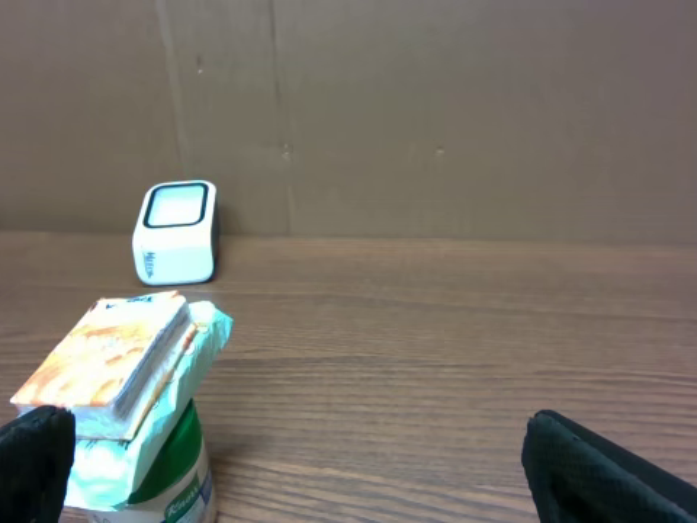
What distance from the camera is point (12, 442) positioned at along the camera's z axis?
71 mm

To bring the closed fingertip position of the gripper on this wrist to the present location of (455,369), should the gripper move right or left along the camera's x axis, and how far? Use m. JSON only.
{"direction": "right", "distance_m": 0.095}

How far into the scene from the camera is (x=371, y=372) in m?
0.390

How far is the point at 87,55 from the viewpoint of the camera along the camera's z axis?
579 millimetres

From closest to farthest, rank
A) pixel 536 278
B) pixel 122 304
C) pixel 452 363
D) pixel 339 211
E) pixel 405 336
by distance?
pixel 122 304, pixel 452 363, pixel 405 336, pixel 536 278, pixel 339 211

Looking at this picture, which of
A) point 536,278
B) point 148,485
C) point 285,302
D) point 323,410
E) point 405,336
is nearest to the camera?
point 148,485

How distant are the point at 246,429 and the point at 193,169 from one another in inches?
16.18

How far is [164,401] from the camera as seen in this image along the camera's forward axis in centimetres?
20.8

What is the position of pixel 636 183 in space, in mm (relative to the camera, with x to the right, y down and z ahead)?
(327, -89, 570)

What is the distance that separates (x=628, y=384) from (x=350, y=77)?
41.2 cm

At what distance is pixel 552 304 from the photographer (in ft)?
1.573

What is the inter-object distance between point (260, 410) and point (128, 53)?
0.487 metres

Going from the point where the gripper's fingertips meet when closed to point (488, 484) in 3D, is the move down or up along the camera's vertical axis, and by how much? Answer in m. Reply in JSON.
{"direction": "down", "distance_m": 0.101}

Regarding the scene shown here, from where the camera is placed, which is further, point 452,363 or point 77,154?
point 77,154

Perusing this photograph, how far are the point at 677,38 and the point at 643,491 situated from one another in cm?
57.9

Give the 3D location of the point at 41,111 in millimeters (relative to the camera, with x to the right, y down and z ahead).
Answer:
(-435, -214, 622)

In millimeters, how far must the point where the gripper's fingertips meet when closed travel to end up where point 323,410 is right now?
268

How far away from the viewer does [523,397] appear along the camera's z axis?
0.363 meters

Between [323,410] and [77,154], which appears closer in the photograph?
[323,410]

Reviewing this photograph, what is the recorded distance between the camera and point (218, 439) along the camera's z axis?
32.5 cm

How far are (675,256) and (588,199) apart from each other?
11.1cm

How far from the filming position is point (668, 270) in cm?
53.7

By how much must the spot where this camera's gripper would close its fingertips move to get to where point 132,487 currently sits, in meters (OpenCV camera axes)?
(-0.078, 0.057, 0.088)

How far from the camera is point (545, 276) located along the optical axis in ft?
1.734

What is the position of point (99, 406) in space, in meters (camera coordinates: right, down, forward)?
(-0.099, 0.058, 0.178)

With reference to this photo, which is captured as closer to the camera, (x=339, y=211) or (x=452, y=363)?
(x=452, y=363)

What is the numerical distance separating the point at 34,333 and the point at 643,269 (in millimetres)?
646
